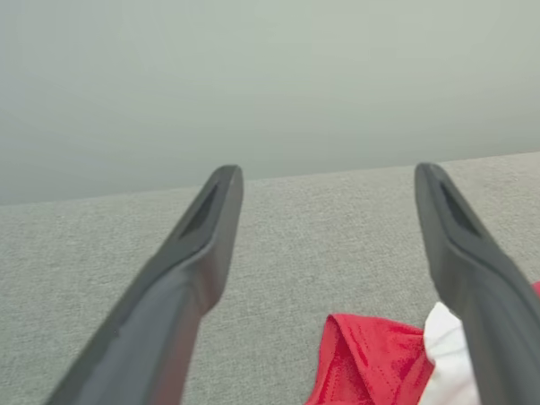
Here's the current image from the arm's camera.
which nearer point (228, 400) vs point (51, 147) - Point (228, 400)
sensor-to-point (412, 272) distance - 13 inches
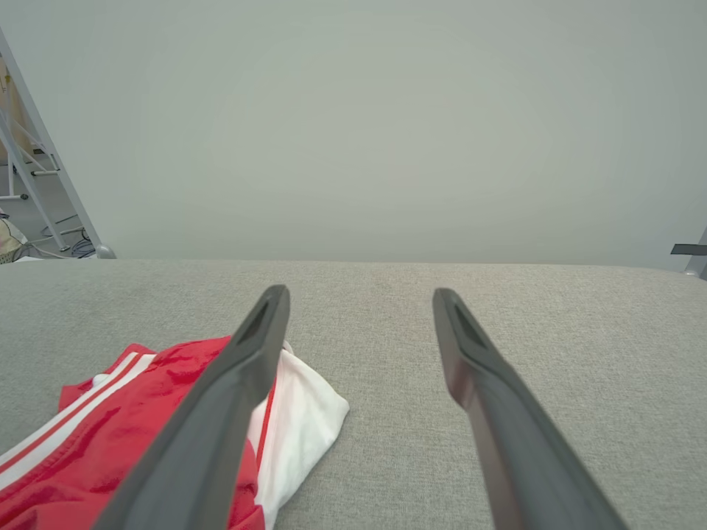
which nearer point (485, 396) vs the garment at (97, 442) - Point (485, 396)
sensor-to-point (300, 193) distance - 26 inches
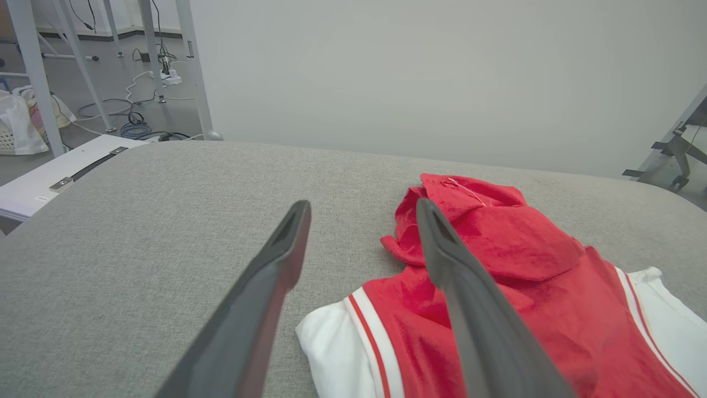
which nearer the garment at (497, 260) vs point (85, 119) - The garment at (497, 260)
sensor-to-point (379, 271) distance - 10 inches
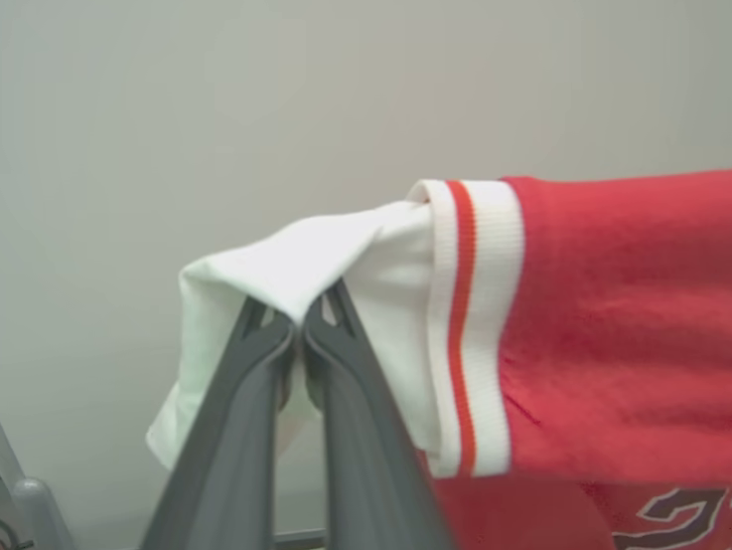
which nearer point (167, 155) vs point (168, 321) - Point (167, 155)
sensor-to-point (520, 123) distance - 17 inches
